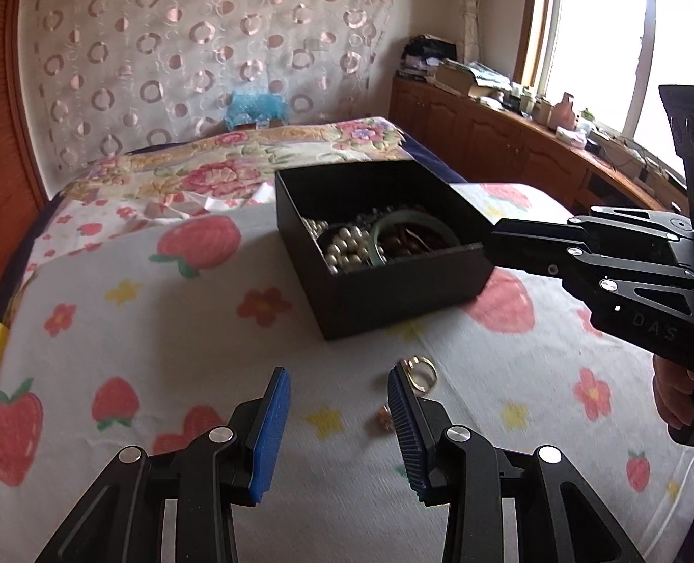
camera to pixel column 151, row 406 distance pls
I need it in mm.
141mm
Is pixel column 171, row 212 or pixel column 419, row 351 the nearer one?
Pixel column 419, row 351
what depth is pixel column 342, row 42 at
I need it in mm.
1586mm
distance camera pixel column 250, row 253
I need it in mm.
240mm
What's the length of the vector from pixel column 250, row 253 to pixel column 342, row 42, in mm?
2031mm
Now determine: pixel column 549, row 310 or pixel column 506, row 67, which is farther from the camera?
Pixel column 506, row 67
